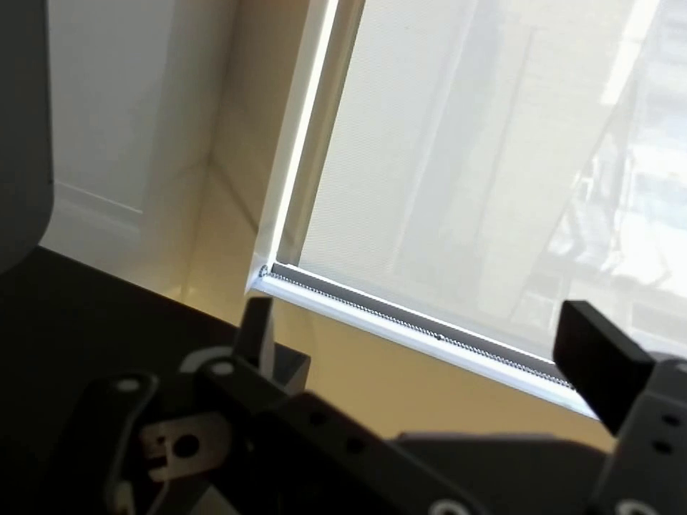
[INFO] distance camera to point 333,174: 824 millimeters
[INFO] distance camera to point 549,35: 700 millimeters
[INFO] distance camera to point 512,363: 793 millimeters
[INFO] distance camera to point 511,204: 776 millimeters
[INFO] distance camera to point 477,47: 725 millimeters
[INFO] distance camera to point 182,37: 615 millimeters
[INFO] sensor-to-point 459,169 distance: 777 millimeters
